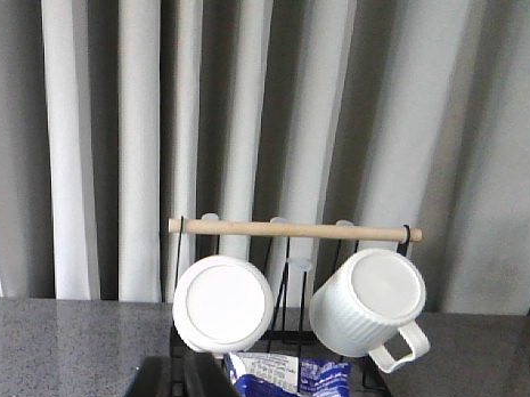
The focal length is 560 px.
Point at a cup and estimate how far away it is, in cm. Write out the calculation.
Location: (371, 301)
Endpoints: (335, 272), (420, 356)
Size in the image = √((420 - 335)² + (356 - 272)²) = 120 px
Physical size ≈ 10.0 cm
Depth = focal length · physical size / size in the image = 560 · 10.0 / 120 = 46.7 cm
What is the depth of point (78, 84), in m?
0.61
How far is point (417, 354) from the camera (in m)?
0.48
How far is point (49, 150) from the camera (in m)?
0.69
